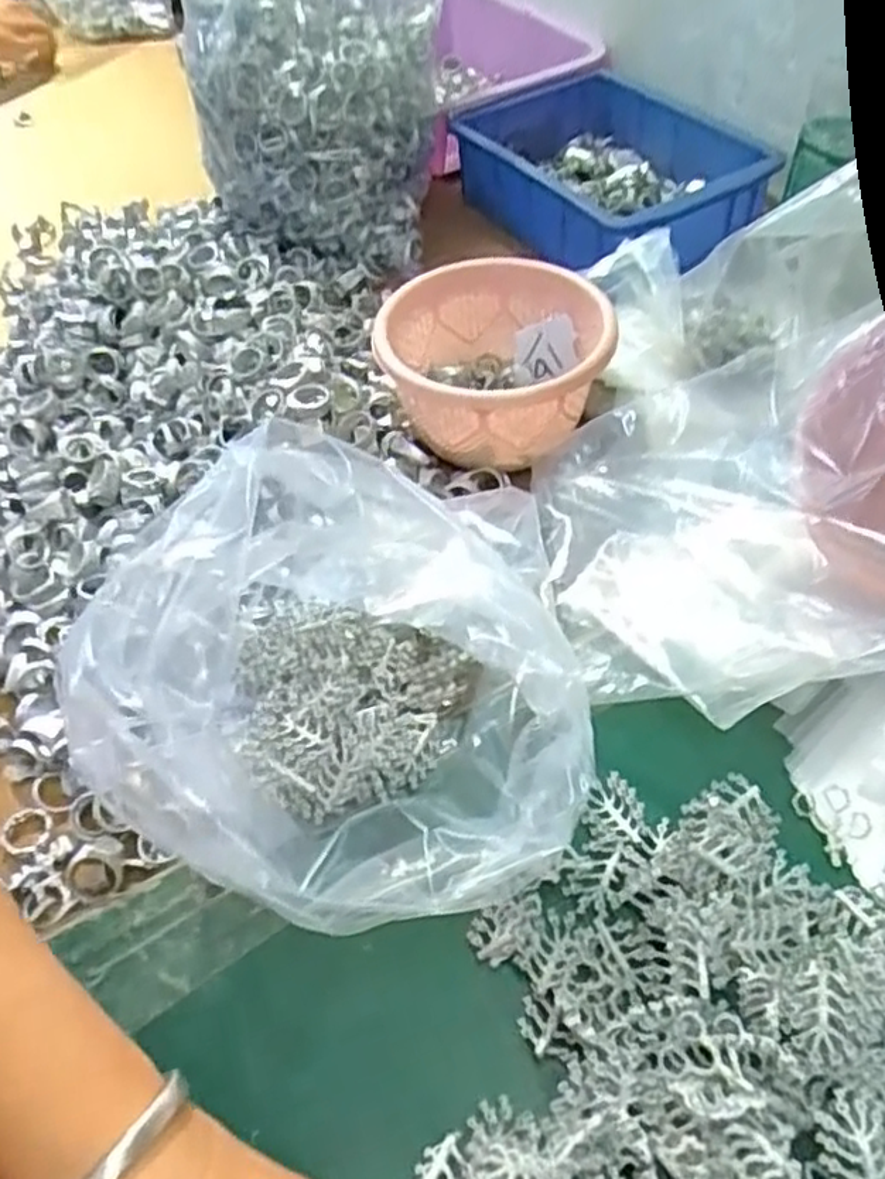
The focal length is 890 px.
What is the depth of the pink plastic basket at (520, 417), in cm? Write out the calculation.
Edge pixels: (371, 345), (617, 345)
Actual span ≈ 16.2 cm
Apparent span = 617 − 371 = 246 px
Distance from the camera = focal length × actual span ÷ apparent span = 890 × 16.2 ÷ 246 = 58.6 cm
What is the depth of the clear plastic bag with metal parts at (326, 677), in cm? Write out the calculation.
Edge pixels: (133, 546), (553, 862)
Actual span ≈ 22.2 cm
Apparent span = √((553 − 133)² + (862 − 546)²) = 526 px
Distance from the camera = focal length × actual span ÷ apparent span = 890 × 22.2 ÷ 526 = 37.6 cm
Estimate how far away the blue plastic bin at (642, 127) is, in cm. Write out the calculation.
Edge pixels: (458, 116), (731, 235)
Actual span ≈ 24.8 cm
Apparent span = √((731 − 458)² + (235 − 116)²) = 298 px
Distance from the camera = focal length × actual span ÷ apparent span = 890 × 24.8 ÷ 298 = 74.1 cm
